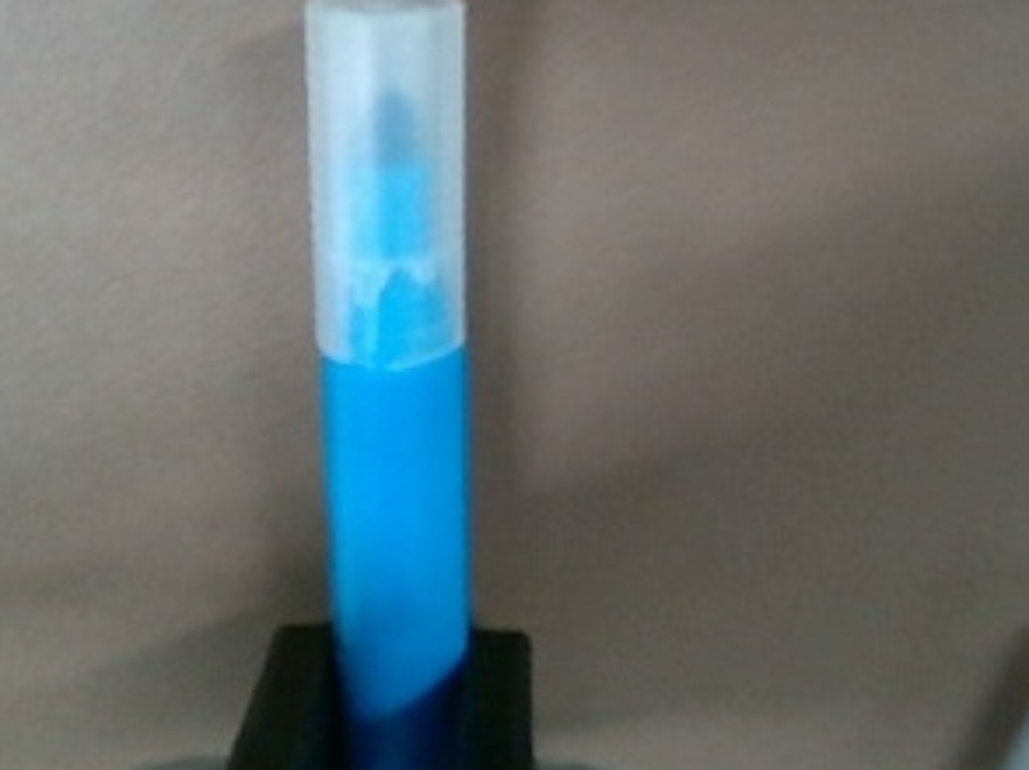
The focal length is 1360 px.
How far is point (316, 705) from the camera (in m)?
0.143
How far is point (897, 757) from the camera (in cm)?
16.9
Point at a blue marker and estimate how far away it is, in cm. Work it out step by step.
Position in the image: (386, 50)
Endpoints: (331, 527), (467, 525)
Span in pixels = √((467 - 331)² + (527 - 525)²) = 136 px
Real span ≈ 1.4 cm
Distance = focal length × real span / span in pixels = 1360 × 1.4 / 136 = 14.0 cm
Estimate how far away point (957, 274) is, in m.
0.151
